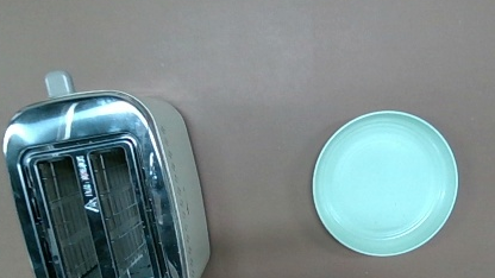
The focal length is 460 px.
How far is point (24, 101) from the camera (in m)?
0.608
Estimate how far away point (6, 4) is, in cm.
58.7
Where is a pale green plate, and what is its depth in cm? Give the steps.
Position in the image: (386, 176)
Endpoints: (385, 111), (385, 256)
Size in the image = 256 − 111 = 145 px
True size ≈ 19.9 cm
Distance = focal length × true size / size in the image = 460 × 19.9 / 145 = 63.1 cm
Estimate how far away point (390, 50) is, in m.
0.615
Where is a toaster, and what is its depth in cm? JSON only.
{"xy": [105, 179], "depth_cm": 46.7}
